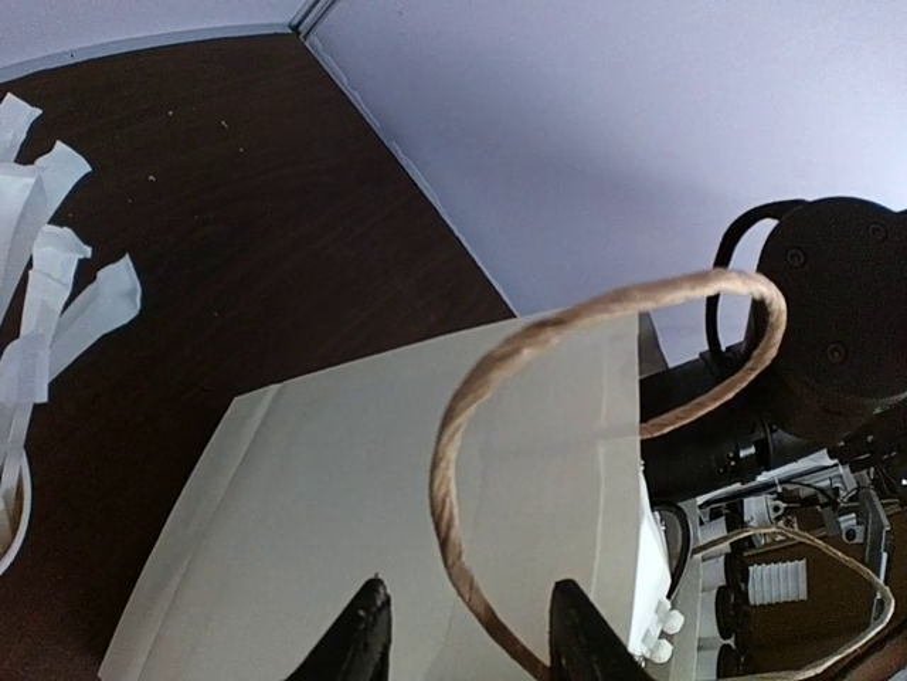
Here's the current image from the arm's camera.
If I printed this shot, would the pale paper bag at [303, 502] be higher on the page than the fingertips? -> Yes.
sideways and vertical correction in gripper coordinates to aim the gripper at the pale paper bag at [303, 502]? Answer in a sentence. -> The alignment correction needed for the pale paper bag at [303, 502] in the gripper's frame is 7 cm to the left and 5 cm down.
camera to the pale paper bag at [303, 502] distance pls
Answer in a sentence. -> Along the camera's viewing axis, the pale paper bag at [303, 502] is 19 cm out.
